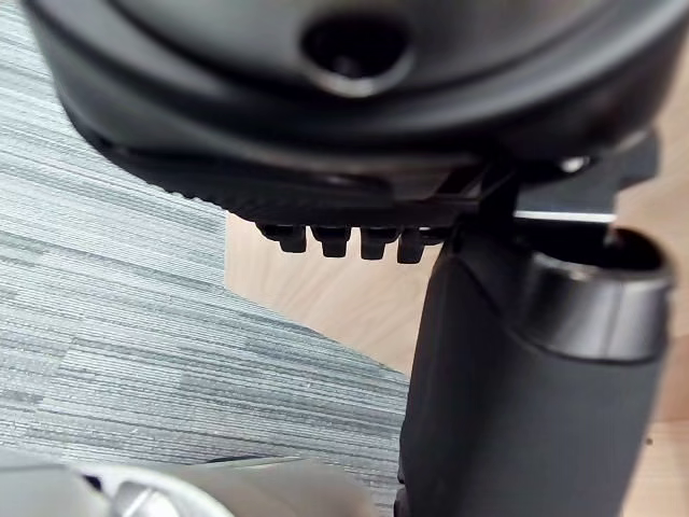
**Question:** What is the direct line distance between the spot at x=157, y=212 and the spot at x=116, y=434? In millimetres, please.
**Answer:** roughly 358 millimetres

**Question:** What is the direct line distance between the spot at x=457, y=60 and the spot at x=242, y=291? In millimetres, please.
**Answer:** roughly 486 millimetres

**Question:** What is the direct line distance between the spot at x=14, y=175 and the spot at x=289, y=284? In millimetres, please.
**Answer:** roughly 514 millimetres

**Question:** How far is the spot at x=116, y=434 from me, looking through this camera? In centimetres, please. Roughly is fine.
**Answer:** 43 centimetres, roughly.

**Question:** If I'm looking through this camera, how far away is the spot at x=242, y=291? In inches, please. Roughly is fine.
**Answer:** The camera is 19 inches from the spot at x=242, y=291.

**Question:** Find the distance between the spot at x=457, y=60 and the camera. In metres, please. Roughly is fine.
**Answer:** It's roughly 0.05 metres from the lens.

